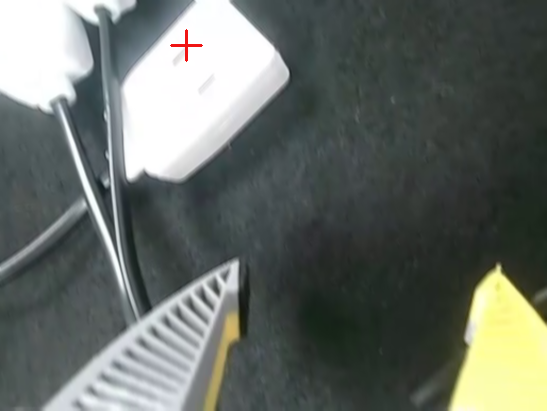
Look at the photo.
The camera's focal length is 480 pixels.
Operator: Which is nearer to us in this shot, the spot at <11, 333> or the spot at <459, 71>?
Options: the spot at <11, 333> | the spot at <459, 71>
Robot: the spot at <459, 71>
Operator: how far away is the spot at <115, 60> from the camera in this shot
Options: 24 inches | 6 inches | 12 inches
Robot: 6 inches
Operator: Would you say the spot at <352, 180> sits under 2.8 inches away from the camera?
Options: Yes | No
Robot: No
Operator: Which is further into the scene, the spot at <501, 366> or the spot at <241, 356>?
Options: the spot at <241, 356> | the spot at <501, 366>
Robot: the spot at <241, 356>
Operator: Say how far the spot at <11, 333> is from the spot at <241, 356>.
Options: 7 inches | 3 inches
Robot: 3 inches
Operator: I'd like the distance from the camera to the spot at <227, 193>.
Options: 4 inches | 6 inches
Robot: 6 inches
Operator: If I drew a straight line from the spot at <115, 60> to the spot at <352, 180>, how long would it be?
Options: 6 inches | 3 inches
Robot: 3 inches
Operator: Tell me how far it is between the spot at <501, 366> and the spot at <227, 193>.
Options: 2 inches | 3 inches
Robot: 3 inches
